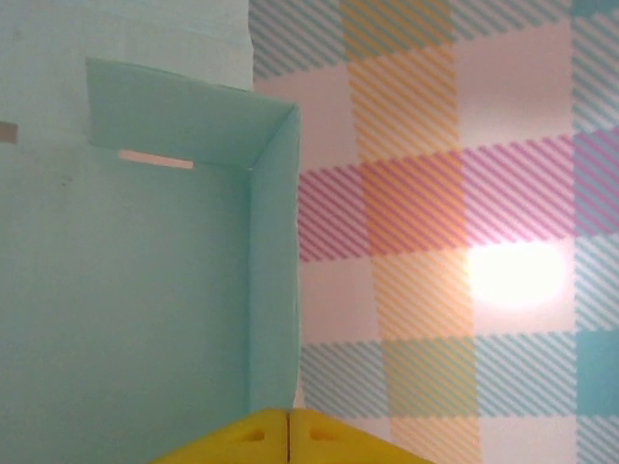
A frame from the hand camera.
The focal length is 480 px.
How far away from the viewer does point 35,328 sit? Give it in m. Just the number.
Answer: 0.155
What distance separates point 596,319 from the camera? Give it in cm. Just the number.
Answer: 43.8
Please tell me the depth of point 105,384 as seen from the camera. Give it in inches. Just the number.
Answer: 6.2
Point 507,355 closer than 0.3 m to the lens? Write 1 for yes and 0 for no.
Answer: 0
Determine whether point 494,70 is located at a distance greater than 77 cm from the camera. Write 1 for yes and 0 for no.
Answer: 0
